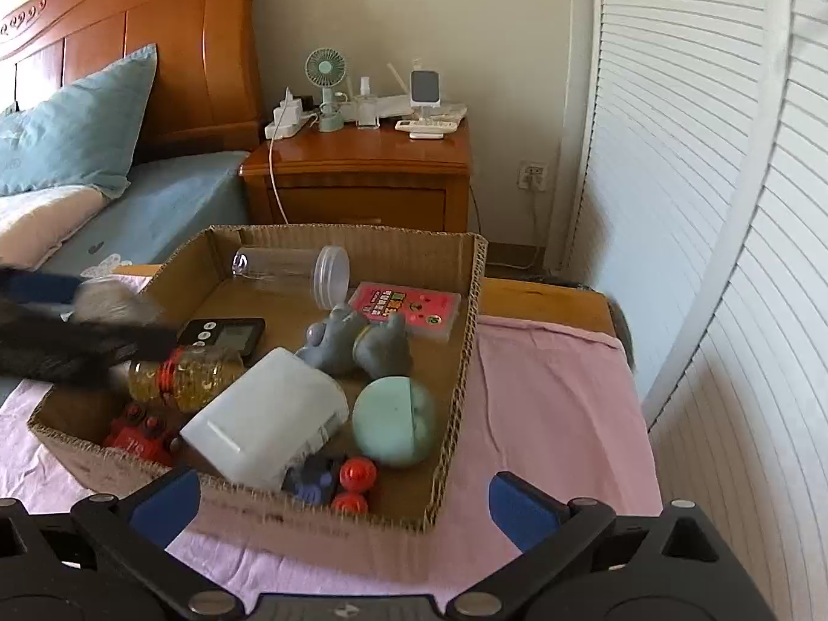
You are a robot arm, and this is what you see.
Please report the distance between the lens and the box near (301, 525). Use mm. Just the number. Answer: 194
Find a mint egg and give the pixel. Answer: (393, 430)
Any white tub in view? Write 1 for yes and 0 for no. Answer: 1
